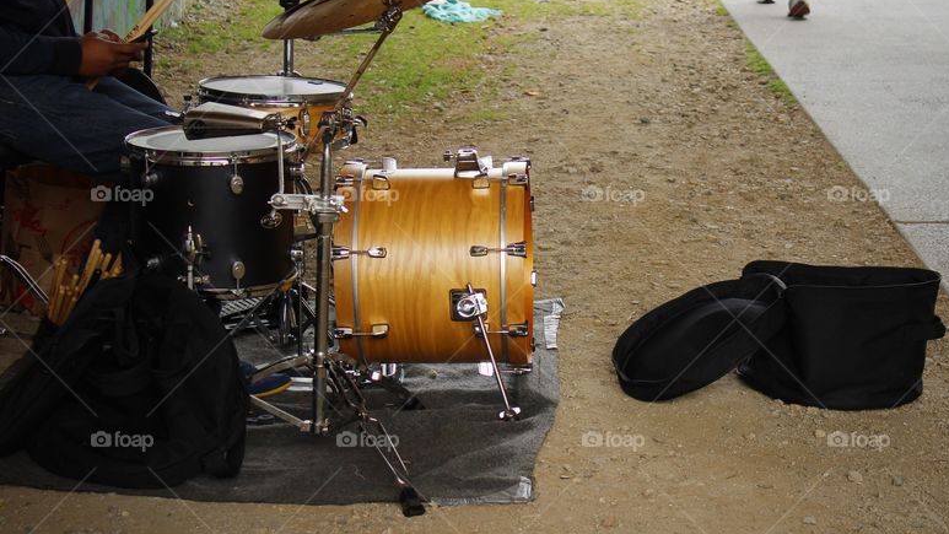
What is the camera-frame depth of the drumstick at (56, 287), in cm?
406.2
